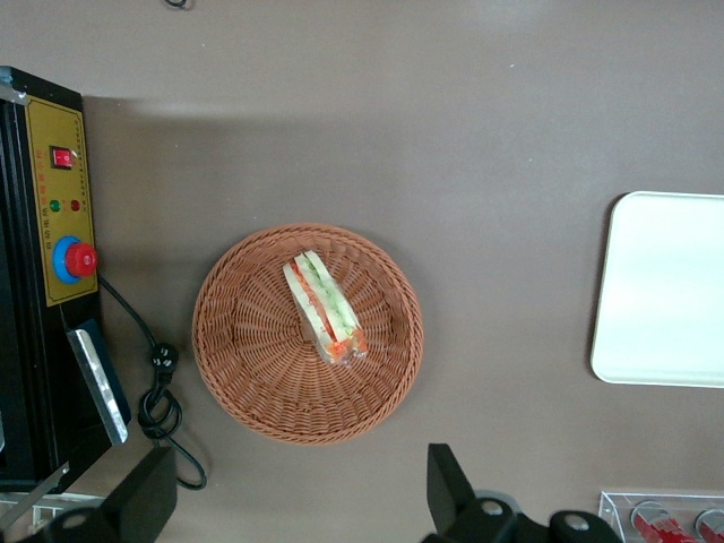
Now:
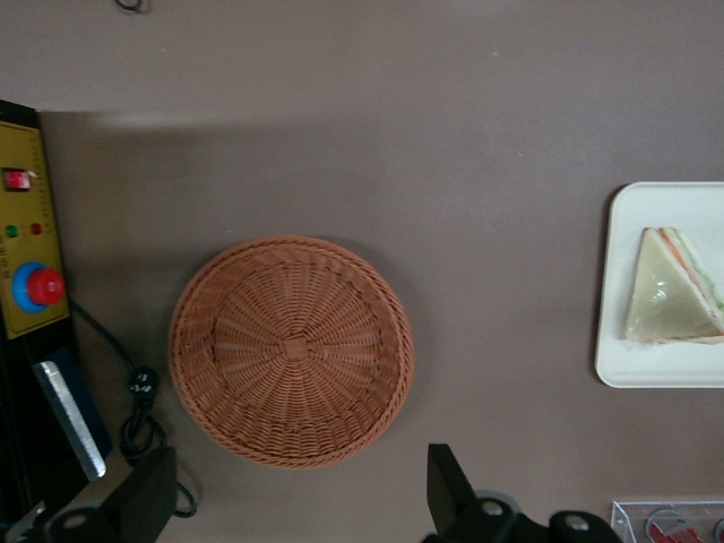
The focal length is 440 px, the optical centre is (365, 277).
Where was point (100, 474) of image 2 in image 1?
[122, 440]
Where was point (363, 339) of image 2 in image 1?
[376, 326]
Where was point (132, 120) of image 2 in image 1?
[170, 109]
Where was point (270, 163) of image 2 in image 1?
[297, 156]
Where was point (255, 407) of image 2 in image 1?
[268, 386]
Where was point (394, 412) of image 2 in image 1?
[401, 395]
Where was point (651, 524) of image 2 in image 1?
[635, 514]
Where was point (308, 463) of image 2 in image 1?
[317, 440]
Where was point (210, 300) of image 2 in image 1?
[234, 281]
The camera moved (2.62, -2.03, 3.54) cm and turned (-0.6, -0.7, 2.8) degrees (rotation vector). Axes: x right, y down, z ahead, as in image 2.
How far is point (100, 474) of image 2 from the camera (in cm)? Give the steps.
In image 1: (122, 440)
Lens distortion: small
Without the rotation = (122, 440) rotated by (0.6, 0.7, -2.8) degrees = (138, 445)
Parallax in x = 138 - 100 = 38 px
Pixels from centre = 138 - 365 = -227 px
Depth = (focal length * move right - pixels from centre * move ahead) / parallax = (440 * 2.62 - (-227) * 3.54) / 38 = (1152.8 - (-803.58)) / 38 = 1956.38 / 38 = 51.5 cm
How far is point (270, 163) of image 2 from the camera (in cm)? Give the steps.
In image 1: (297, 156)
Lens distortion: small
Without the rotation = (297, 156) rotated by (0.6, 0.7, -2.8) degrees = (296, 155)
Parallax in x = 296 - 270 = 26 px
Pixels from centre = 296 - 365 = -69 px
Depth = (focal length * move right - pixels from centre * move ahead) / parallax = (440 * 2.62 - (-69) * 3.54) / 26 = (1152.8 - (-244.26)) / 26 = 1397.06 / 26 = 53.7 cm
